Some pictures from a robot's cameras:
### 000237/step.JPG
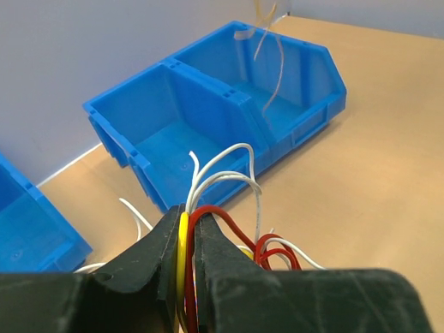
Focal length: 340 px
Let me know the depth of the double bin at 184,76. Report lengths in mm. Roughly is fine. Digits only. 493
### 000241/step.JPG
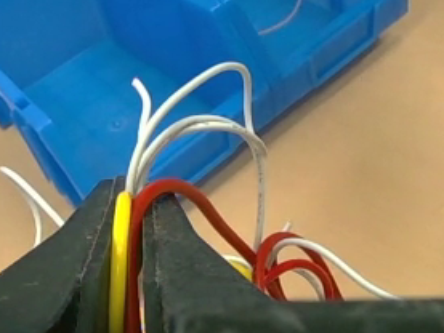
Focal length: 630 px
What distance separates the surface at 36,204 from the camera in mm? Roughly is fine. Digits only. 481
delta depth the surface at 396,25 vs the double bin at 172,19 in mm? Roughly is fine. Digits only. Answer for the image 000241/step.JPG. 76
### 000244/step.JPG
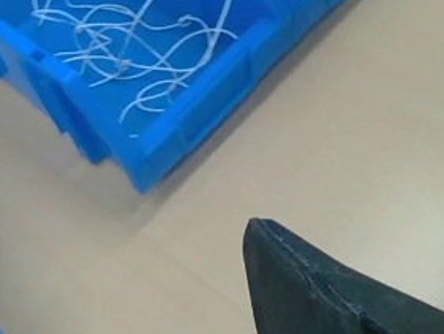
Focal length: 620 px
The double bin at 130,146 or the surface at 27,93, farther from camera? surface at 27,93
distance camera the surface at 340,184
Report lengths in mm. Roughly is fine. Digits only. 406
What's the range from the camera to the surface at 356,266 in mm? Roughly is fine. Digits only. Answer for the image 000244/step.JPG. 376
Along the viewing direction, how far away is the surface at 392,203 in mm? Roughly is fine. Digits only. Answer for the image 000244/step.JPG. 395
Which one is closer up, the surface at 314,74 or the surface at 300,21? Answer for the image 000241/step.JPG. surface at 314,74
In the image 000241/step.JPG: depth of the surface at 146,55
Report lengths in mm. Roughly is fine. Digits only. 544
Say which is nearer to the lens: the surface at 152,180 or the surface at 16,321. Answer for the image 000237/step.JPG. surface at 16,321
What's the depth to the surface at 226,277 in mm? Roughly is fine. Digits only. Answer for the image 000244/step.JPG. 380
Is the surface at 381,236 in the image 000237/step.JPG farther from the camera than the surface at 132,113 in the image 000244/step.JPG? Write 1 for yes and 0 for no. 0
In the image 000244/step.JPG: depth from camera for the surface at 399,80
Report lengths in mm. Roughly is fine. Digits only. 443
